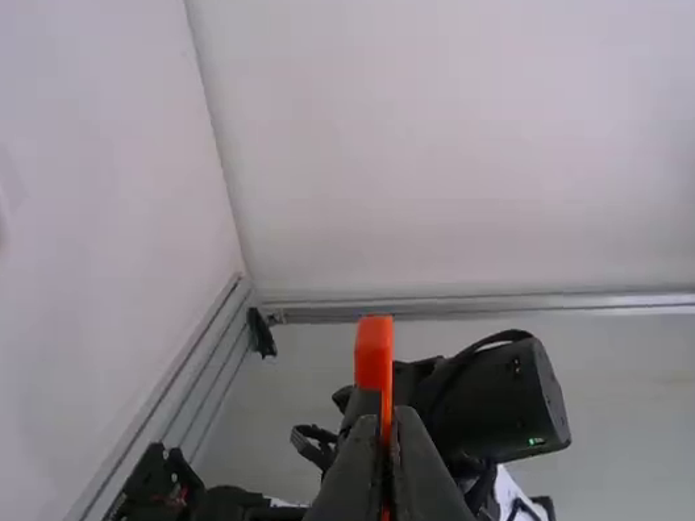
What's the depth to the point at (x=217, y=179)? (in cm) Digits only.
94.1

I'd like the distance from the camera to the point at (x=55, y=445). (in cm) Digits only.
53.5

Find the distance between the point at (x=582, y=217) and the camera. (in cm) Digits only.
90.7

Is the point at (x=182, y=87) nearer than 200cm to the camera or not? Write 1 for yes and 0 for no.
1

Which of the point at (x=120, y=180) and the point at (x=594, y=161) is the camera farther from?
point at (x=594, y=161)

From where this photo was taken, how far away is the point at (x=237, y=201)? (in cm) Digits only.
99.1

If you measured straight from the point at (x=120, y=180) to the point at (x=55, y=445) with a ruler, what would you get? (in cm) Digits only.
31.0

